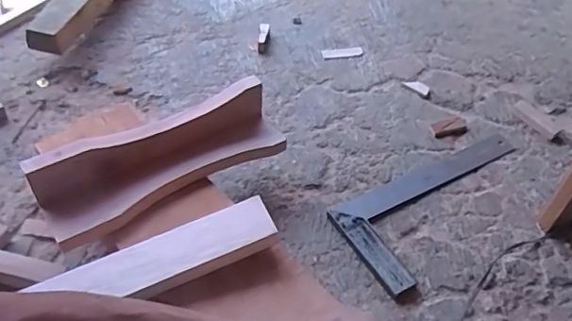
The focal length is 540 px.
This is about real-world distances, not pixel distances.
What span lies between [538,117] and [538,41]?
24.3 centimetres

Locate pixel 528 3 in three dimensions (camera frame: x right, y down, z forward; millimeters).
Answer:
(539, -350, 1193)

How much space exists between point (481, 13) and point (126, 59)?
0.750 m

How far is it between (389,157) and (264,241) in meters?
0.322

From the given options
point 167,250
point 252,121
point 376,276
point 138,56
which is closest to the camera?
point 167,250

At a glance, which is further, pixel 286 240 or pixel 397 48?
pixel 397 48

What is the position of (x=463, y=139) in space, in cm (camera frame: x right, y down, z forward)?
(29.8, -3.6, 89.8)

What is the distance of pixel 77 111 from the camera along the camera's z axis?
93.2 centimetres

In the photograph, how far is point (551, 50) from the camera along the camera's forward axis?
1078 mm

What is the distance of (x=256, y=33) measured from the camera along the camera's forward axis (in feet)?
3.436

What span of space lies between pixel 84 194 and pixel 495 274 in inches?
21.46

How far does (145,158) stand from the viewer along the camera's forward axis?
0.696 metres

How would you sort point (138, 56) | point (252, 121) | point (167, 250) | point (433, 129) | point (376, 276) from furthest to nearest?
point (138, 56)
point (433, 129)
point (252, 121)
point (376, 276)
point (167, 250)

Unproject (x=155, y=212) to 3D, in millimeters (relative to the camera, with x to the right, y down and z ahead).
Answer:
(-168, 67, 690)

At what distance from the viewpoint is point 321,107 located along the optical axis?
3.083 ft

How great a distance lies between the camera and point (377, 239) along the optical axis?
74.6 centimetres

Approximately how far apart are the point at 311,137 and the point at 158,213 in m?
0.306

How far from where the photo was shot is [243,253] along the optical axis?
0.624 metres

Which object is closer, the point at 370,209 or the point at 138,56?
the point at 370,209

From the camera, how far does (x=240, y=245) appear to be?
2.026ft

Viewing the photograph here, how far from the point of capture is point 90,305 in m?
0.327

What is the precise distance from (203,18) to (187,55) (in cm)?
12.4

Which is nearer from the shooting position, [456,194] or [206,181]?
[206,181]
